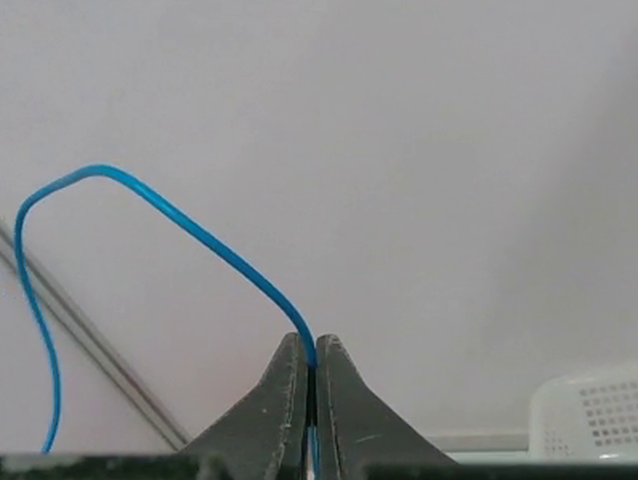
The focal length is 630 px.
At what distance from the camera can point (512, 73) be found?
0.524m

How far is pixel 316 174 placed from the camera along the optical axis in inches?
25.53

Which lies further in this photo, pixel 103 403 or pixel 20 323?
pixel 103 403

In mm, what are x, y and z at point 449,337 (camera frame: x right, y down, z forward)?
(152, 115, 729)

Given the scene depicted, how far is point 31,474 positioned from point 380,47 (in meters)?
0.549

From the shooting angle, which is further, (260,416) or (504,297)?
(504,297)

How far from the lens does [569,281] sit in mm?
628

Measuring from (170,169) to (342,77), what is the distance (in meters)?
0.239

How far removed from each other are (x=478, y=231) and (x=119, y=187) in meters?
0.423

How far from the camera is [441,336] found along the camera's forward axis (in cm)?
73.1

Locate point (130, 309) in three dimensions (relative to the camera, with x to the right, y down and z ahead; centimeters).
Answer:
(-27.2, 10.0, 90.1)

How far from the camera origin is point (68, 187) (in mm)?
785

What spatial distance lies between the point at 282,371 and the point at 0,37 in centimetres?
69.8

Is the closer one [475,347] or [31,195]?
[475,347]

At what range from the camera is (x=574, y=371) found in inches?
27.44

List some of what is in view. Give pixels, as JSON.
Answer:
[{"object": "blue wire", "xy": [95, 170]}]

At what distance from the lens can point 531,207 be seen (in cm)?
59.2

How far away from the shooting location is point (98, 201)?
78.4 cm
